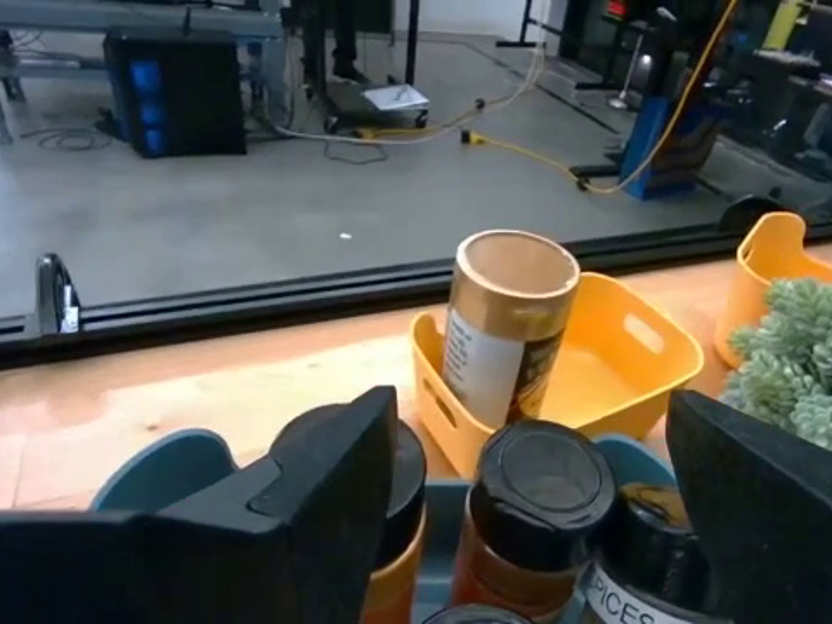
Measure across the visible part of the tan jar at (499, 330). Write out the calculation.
True size: about 5.5 cm
Edge pixels: (446, 322), (560, 340)
Size in the image = sqrt((560 - 446)^2 + (340 - 322)^2) = 115 px
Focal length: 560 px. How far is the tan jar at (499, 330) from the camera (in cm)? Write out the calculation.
Distance from the camera = focal length * true size / size in the image = 560 * 5.5 / 115 = 26.8 cm
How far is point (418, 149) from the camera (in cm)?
303.9
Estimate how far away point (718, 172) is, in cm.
338.5
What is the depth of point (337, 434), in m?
0.082
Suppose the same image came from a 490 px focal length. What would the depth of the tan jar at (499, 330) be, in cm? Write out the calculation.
Distance from the camera = focal length * true size / size in the image = 490 * 5.5 / 115 = 23.4 cm
